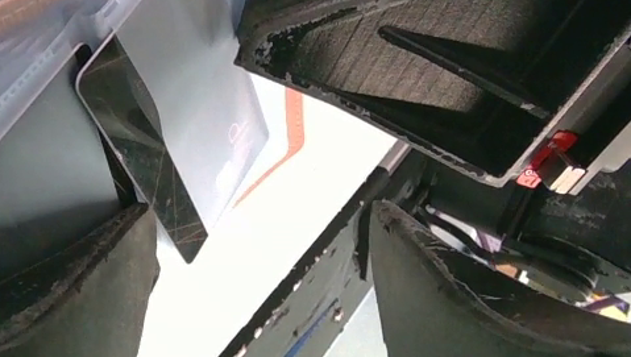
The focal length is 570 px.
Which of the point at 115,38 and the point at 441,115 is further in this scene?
the point at 441,115

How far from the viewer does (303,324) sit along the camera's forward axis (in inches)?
13.55

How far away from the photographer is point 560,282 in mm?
357

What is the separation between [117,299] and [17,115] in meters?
0.040

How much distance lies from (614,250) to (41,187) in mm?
323

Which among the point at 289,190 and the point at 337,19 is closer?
the point at 337,19

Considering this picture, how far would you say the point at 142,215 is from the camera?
5.17 inches

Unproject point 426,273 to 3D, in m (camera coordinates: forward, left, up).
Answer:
(0.098, -0.018, -0.016)

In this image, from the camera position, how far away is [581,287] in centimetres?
35.4

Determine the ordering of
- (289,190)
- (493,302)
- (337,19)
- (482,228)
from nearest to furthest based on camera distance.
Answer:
(493,302) → (337,19) → (289,190) → (482,228)

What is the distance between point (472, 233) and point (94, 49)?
0.348m

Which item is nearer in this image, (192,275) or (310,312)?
(192,275)

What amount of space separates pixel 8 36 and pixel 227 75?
0.067m

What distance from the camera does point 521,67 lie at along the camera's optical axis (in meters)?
0.156

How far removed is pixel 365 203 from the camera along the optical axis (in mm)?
348

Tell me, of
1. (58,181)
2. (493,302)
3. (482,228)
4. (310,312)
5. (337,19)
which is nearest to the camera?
(493,302)

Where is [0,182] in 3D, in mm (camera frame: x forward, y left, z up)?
(97, 56, -1)

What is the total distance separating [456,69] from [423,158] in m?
0.246

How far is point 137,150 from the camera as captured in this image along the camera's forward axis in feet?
0.423

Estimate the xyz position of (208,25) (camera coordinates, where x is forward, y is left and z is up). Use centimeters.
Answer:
(14.3, 2.8, 4.0)

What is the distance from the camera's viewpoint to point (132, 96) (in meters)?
0.121

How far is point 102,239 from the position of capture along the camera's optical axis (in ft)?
0.360

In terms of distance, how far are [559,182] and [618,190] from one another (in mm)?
218
